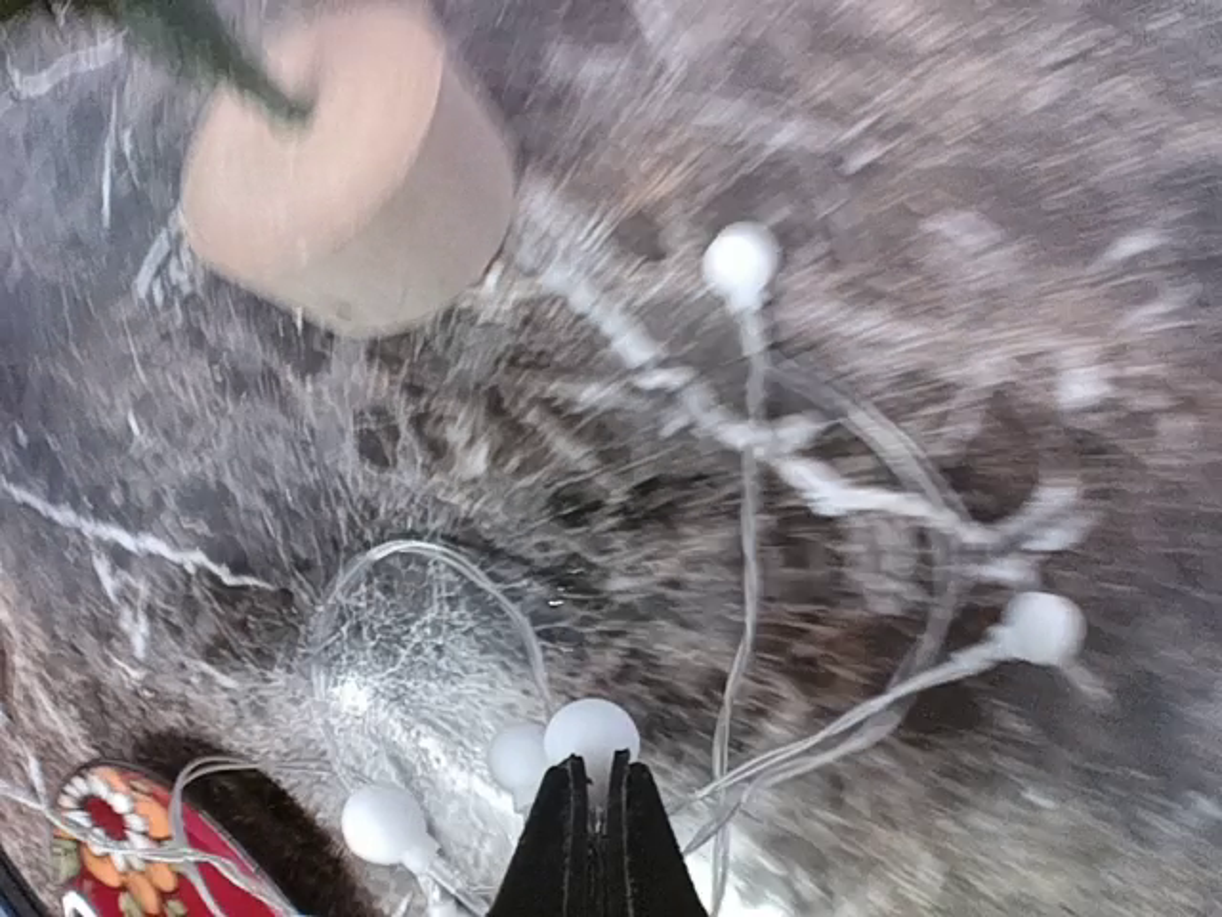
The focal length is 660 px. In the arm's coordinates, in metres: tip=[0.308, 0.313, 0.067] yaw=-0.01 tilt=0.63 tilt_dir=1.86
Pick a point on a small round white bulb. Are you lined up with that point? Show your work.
Small round white bulb: at (739, 262)
Where the gripper would land if lowered straight down: (642, 718)
Gap right in the picture ~ 0.025 m
Gap up in the picture ~ 0.106 m
Picture right, in the arm's axes = (cos(yaw), sin(yaw)) = (cos(-0.01), sin(-0.01)) = (1.000, -0.010)
Picture up, in the arm's axes = (-sin(yaw), cos(yaw)) = (0.010, 1.000)
Move = gap right * picture right + gap up * picture up = 0.025 * (1.000, -0.010) + 0.106 * (0.010, 1.000) = (0.026, 0.106) m
New position = tip + move = (0.308, 0.313) + (0.026, 0.106) = (0.334, 0.419) m
Distance to move = sqrt(0.026**2 + 0.106**2) = 0.109 m
Lined up (within 0.02 m)? 0.109 >= 0.02, so no
